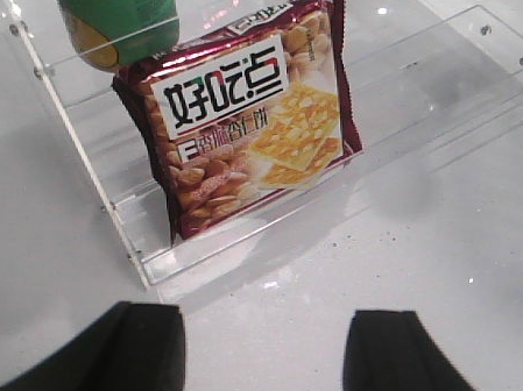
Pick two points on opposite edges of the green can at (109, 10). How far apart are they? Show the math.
Actual span ≈ 6.0 cm
Endpoints: (65, 17), (174, 0)
Apparent span = √((174 − 65)² + (17 − 0)²) = 110 px
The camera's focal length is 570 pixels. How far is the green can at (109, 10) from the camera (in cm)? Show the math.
Distance from the camera = focal length × actual span ÷ apparent span = 570 × 6.0 ÷ 110 = 31.1 cm
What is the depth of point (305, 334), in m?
0.352
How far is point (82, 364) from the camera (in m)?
0.089
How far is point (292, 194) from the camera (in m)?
0.409
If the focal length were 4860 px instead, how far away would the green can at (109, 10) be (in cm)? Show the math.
Distance from the camera = focal length × actual span ÷ apparent span = 4860 × 6.0 ÷ 110 = 265.1 cm
